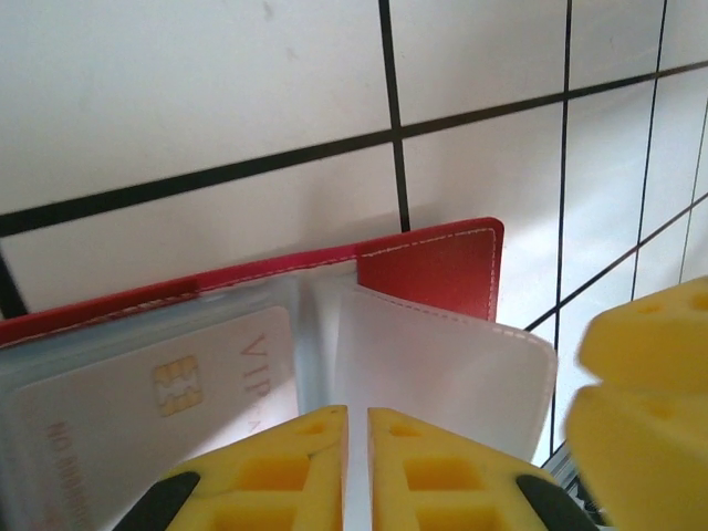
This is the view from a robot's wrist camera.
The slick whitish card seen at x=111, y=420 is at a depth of 3 inches.
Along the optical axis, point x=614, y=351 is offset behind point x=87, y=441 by 1 inch.
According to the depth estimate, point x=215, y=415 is 4 inches from the camera.
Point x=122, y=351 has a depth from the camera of 3 inches.
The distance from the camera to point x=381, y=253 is 5 inches.
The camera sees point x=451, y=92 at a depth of 5 inches.
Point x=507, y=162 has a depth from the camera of 7 inches.
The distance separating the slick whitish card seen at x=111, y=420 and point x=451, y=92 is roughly 5 inches.
